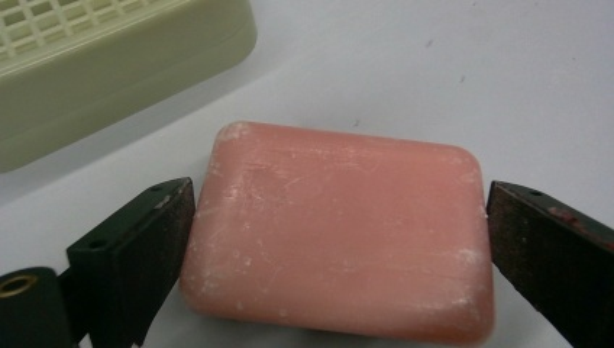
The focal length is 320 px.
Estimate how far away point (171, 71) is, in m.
0.116
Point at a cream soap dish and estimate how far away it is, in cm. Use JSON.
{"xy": [109, 65], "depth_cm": 10.1}
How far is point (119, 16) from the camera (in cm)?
9.9
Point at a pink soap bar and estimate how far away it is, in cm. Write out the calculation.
Position in the image: (336, 229)
Edge pixels: (196, 215), (488, 249)
Span in the image = sqrt((488 - 196)^2 + (249 - 215)^2) = 294 px
True span ≈ 7.0 cm
Depth = focal length * true span / span in the image = 320 * 7.0 / 294 = 7.6 cm
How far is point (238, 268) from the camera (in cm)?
7.0
